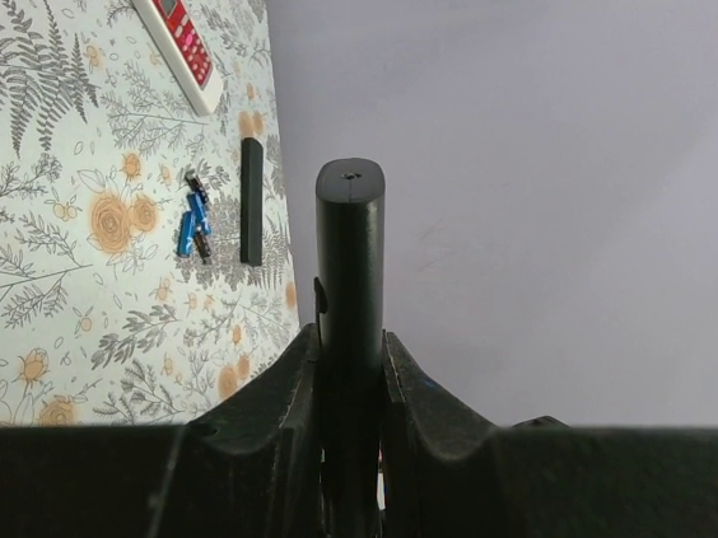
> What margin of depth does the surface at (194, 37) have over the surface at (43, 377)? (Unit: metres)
0.17 meters
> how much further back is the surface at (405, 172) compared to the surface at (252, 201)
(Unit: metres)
0.14 meters
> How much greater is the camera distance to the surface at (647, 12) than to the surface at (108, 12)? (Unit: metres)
0.27 meters
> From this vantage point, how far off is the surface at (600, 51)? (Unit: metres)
0.66 meters
